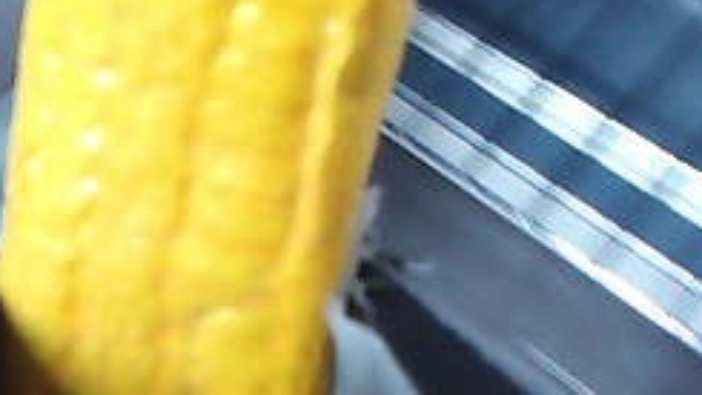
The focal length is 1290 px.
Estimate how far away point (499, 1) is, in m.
0.468
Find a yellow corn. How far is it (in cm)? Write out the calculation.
Location: (230, 4)
Endpoints: (20, 52), (383, 107)
Size in pixels = √((383 − 20)² + (107 − 52)²) = 367 px
Real size ≈ 3.1 cm
Depth = focal length × real size ÷ size in pixels = 1290 × 3.1 ÷ 367 = 10.9 cm
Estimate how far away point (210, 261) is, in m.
0.103
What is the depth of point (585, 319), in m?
0.441
